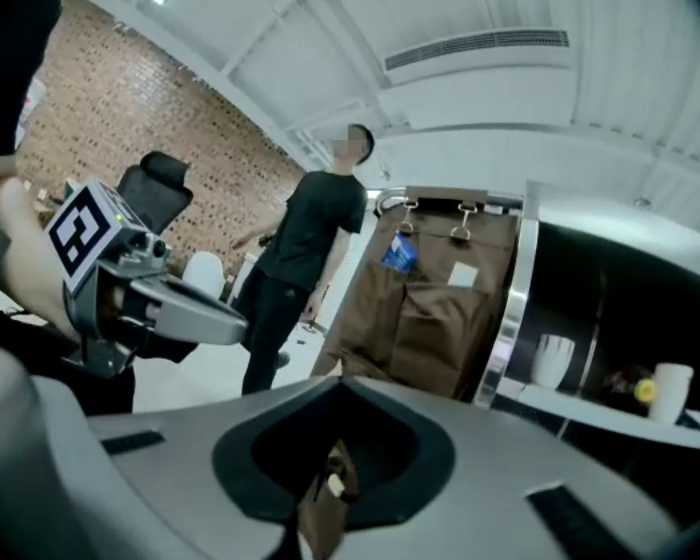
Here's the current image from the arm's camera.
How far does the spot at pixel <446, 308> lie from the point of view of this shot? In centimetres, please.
24.8 cm
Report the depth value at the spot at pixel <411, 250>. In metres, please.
0.293 m
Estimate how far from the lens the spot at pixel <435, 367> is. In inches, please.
10.3 in
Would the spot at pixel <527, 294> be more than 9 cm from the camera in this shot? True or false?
True
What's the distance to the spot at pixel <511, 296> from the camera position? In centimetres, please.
23.1 cm
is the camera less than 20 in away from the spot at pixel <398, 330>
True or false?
True
